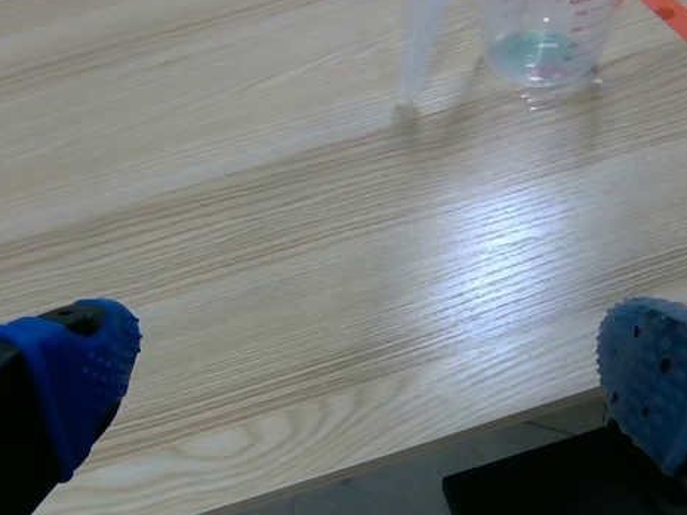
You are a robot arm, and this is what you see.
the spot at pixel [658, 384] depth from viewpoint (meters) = 0.094
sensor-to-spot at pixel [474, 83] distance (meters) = 0.393
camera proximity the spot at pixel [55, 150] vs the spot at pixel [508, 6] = spot at pixel [508, 6]
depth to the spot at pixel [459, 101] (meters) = 0.385
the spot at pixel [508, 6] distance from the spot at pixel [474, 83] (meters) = 0.062
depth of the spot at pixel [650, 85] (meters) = 0.371
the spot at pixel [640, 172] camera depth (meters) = 0.333
